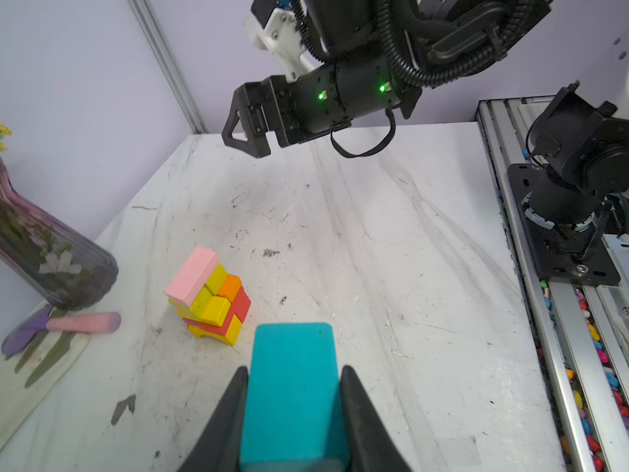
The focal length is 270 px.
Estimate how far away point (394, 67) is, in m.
0.208
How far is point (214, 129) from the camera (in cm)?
81.3
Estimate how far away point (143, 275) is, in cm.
44.9
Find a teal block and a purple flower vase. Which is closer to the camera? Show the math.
Teal block: at (293, 423), depth ≈ 7.5 cm
Purple flower vase: at (55, 258), depth ≈ 37.4 cm
Comparison: 7.5 < 37.4
Closer to the camera: teal block
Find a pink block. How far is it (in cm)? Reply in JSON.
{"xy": [202, 262], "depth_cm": 29.7}
